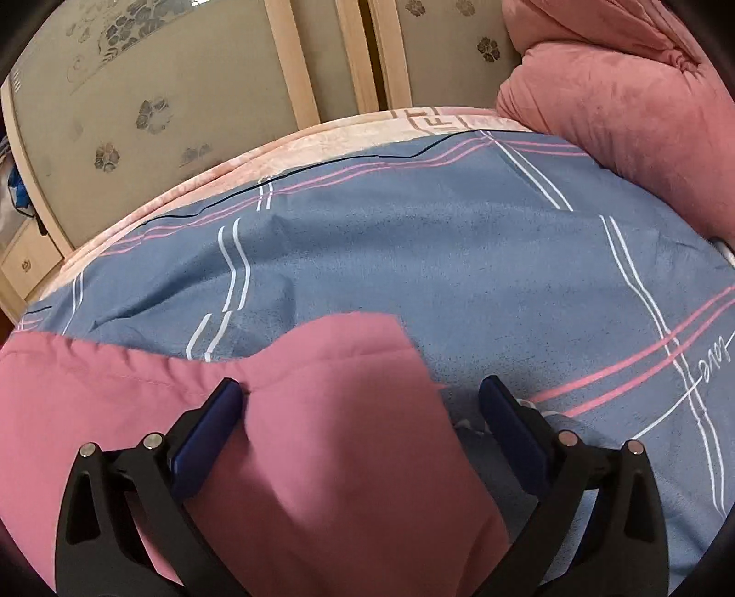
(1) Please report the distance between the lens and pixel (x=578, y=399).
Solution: It's roughly 9.9 cm from the lens.
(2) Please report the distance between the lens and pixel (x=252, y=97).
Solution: It's roughly 45.3 cm from the lens.
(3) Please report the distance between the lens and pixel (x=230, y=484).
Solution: It's roughly 8.2 cm from the lens.
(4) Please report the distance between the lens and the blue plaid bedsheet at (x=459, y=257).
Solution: It's roughly 17.4 cm from the lens.
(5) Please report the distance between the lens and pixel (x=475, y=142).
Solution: It's roughly 30.8 cm from the lens.
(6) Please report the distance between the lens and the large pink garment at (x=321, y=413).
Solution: It's roughly 10.2 cm from the lens.
